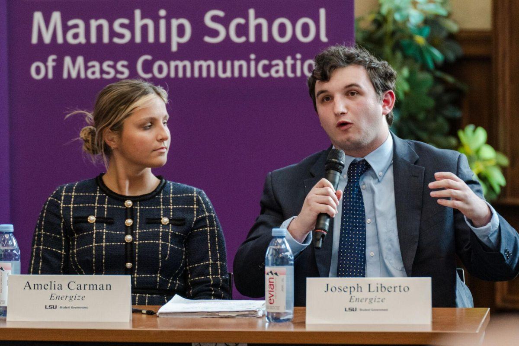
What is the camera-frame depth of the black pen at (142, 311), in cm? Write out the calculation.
Edge pixels: (132, 310), (155, 313)
Physical size parallel to the image plane ≈ 5.6 cm
Size in the image = sqrt((155 - 132)^2 + (313 - 310)^2) = 23 px
Focal length ≈ 3230 px
Depth = focal length * physical size / size in the image = 3230 * 5.6 / 23 = 786.4 cm
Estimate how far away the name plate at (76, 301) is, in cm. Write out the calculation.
Edge pixels: (7, 298), (131, 298)
Physical size parallel to the image plane ≈ 28.5 cm
Size in the image = 131 - 7 = 124 px
Depth = focal length * physical size / size in the image = 3230 * 28.5 / 124 = 742.4 cm
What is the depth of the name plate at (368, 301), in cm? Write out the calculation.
Edge pixels: (306, 301), (431, 301)
Physical size parallel to the image plane ≈ 28.4 cm
Size in the image = 431 - 306 = 125 px
Depth = focal length * physical size / size in the image = 3230 * 28.4 / 125 = 733.9 cm
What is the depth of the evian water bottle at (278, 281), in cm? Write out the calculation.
Edge pixels: (279, 228), (278, 322)
Physical size parallel to the image plane ≈ 21.6 cm
Size in the image = sqrt((279 - 278)^2 + (322 - 228)^2) = 94 px
Depth = focal length * physical size / size in the image = 3230 * 21.6 / 94 = 742.2 cm
